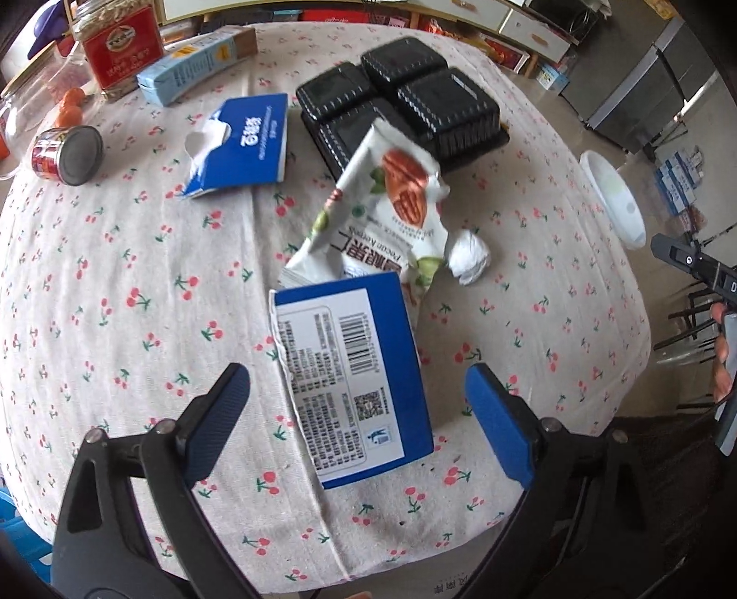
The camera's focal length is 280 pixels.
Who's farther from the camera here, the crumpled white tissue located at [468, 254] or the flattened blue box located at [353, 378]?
crumpled white tissue
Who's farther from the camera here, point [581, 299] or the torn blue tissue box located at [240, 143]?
point [581, 299]
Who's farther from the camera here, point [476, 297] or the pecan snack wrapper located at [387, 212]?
point [476, 297]
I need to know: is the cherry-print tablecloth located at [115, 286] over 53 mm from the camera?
yep
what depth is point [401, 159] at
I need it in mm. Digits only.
128
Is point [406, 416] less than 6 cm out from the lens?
nope
